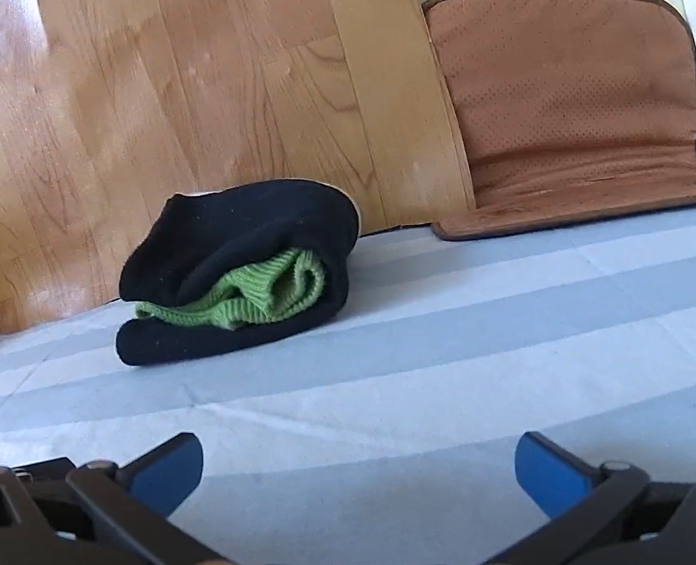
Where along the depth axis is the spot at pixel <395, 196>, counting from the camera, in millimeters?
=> approx. 489 millimeters
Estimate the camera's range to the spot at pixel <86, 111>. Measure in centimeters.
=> approx. 46.9 centimeters
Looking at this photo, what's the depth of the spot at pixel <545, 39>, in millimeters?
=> approx. 428 millimeters
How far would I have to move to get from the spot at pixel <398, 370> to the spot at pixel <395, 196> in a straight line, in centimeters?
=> approx. 29.2 centimeters
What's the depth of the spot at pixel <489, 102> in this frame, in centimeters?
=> approx. 45.3 centimeters
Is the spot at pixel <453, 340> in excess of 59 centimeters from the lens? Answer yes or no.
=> no
